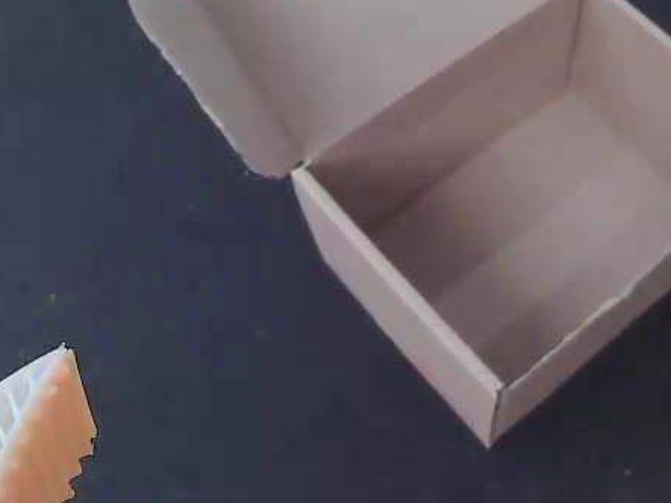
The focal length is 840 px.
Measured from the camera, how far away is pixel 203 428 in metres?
0.394

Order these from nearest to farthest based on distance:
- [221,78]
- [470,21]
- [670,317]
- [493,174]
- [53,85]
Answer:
[221,78]
[470,21]
[670,317]
[493,174]
[53,85]

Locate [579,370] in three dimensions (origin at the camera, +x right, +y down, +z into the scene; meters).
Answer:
(0.115, 0.057, 0.381)

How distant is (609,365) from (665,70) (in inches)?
5.66

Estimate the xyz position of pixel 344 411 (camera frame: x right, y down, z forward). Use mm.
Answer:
(4, 75, 389)

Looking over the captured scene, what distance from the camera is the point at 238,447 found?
1.271 feet

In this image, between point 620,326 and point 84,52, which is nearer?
point 620,326

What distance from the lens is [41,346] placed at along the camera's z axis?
424mm

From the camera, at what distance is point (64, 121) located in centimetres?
48.8

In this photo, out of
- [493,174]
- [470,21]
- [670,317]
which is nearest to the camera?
[470,21]

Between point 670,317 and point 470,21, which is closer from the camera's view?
point 470,21

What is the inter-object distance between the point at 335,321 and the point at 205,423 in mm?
82

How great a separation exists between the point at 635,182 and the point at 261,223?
198 mm

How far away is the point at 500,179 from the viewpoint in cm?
42.5

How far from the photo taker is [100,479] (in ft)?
1.273

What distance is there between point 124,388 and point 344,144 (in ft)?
0.571

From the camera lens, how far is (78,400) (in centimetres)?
12.6

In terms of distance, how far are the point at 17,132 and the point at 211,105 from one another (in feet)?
0.941

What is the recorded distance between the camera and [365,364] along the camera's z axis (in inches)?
15.64

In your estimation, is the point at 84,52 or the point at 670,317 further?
the point at 84,52

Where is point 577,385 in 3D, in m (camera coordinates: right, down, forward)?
(0.113, 0.064, 0.378)

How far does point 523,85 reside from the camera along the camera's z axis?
40.9 cm
